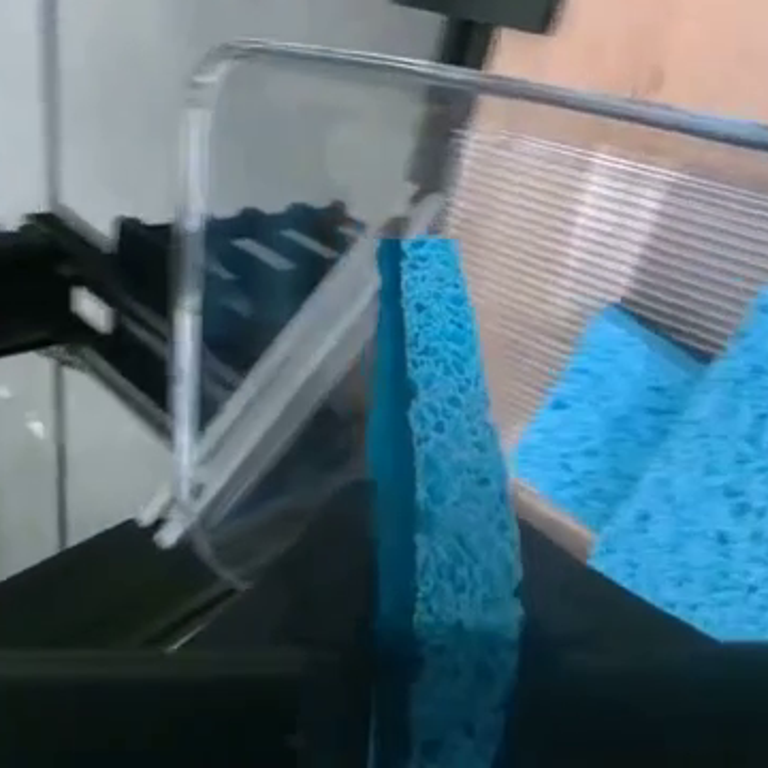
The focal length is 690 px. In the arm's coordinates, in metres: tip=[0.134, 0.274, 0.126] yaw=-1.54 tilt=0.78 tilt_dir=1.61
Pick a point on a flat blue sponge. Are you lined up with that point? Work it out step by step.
Flat blue sponge: at (444, 427)
Where the gripper would land if lowered vertically: (691, 344)
Offset right in the picture ≈ 0.016 m (measured in the arm's xy plane; from this camera angle, the point appears left of the landing spot)
Offset up in the picture ≈ 0.024 m (measured in the arm's xy plane; from this camera angle, the point appears below the landing spot)
Picture right, in the arm's axes = (cos(yaw), sin(yaw)) = (cos(-1.54), sin(-1.54)) = (0.031, -1.000)
Picture up, in the arm's axes = (-sin(yaw), cos(yaw)) = (1.000, 0.031)
Move = offset right × picture right + offset up × picture up = 0.016 × (0.031, -1.000) + 0.024 × (1.000, 0.031) = (0.024, -0.015) m
Goal = tip + move = (0.134, 0.274) + (0.024, -0.015) = (0.158, 0.259) m
Length of the move = √(0.024² + (-0.015)²) = 0.028 m
Lined up (within 0.02 m)? 0.028 ≥ 0.02, so no
